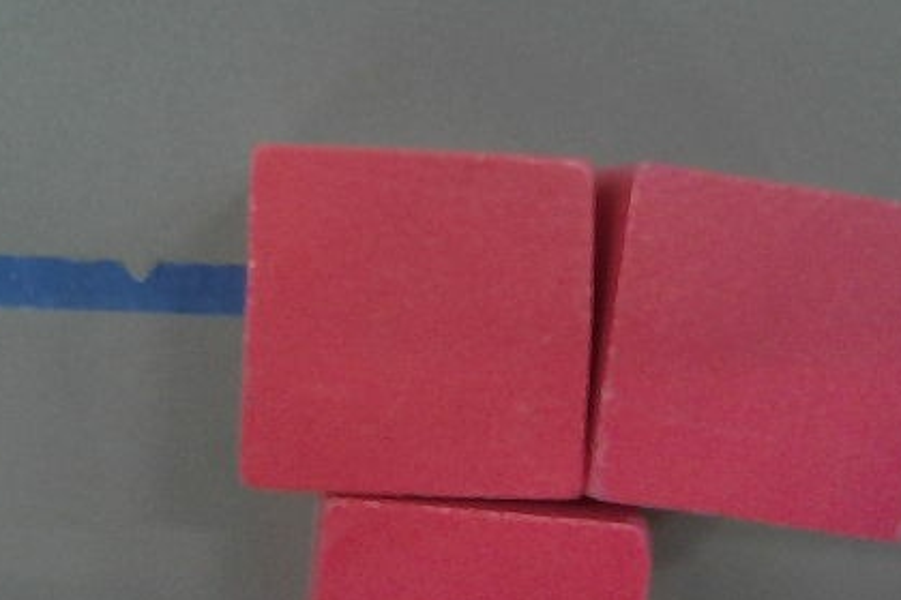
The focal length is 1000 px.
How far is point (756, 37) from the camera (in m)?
0.200
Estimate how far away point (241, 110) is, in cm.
19.5
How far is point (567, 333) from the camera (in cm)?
14.8
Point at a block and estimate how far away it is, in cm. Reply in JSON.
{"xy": [773, 328], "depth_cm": 14.9}
